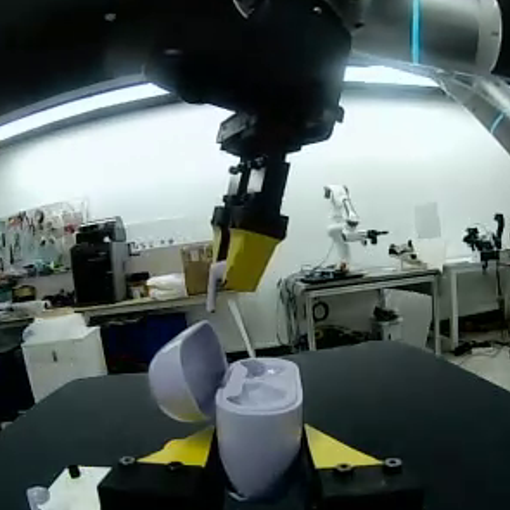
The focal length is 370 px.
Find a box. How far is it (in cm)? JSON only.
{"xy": [196, 255], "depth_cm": 245.8}
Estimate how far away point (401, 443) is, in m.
0.323
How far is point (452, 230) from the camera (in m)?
3.136
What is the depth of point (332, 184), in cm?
308.7
